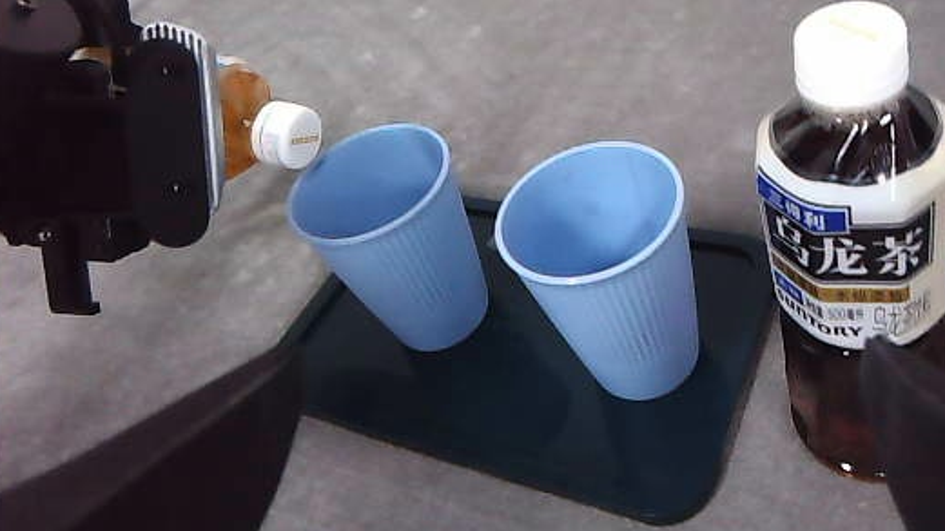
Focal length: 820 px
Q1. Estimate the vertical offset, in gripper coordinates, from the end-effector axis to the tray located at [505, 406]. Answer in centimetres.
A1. It's 18.0 cm down in the gripper's frame.

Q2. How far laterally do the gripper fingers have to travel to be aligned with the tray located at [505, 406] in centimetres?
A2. From here, 3.8 cm left.

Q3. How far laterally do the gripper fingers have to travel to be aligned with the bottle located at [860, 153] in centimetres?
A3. From here, 7.8 cm right.

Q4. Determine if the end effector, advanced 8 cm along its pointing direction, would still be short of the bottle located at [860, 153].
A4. Yes.

